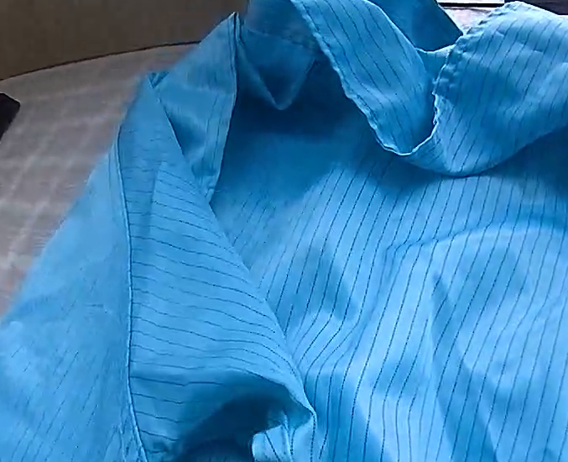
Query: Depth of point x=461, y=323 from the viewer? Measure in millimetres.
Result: Roughly 157 millimetres
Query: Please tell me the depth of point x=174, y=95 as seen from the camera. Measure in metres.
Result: Roughly 0.25 metres
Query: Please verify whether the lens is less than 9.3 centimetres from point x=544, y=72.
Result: No
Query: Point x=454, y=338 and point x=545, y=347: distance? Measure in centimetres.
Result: Roughly 3 centimetres
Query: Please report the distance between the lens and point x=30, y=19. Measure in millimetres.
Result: Roughly 364 millimetres
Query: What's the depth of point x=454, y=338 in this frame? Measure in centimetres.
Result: Roughly 15 centimetres
